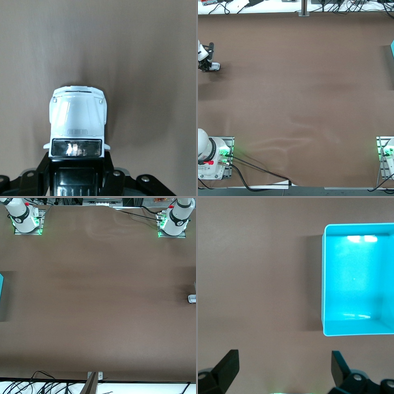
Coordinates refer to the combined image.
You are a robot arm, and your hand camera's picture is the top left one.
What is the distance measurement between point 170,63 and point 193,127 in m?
0.072

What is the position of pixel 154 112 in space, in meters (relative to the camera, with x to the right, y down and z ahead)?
(0.058, 0.014, 0.165)

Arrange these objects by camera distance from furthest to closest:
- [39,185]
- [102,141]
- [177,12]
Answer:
1. [177,12]
2. [102,141]
3. [39,185]

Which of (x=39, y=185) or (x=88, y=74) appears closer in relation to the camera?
(x=39, y=185)

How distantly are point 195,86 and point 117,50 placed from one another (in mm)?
88

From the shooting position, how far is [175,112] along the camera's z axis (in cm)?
16.7

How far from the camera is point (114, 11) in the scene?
14.4cm

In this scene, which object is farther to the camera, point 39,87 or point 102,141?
point 39,87

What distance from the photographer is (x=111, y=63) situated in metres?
0.152

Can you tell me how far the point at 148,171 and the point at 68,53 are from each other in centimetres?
15.3

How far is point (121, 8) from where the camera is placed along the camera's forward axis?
0.474 ft

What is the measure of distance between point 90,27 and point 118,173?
0.125 m

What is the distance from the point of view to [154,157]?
0.572 feet

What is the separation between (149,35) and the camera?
151 millimetres

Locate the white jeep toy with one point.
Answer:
[77,117]

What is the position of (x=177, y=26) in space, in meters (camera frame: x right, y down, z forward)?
(0.074, -0.067, 0.152)

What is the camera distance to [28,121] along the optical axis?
15.5 centimetres

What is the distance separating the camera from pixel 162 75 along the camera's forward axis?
0.522ft
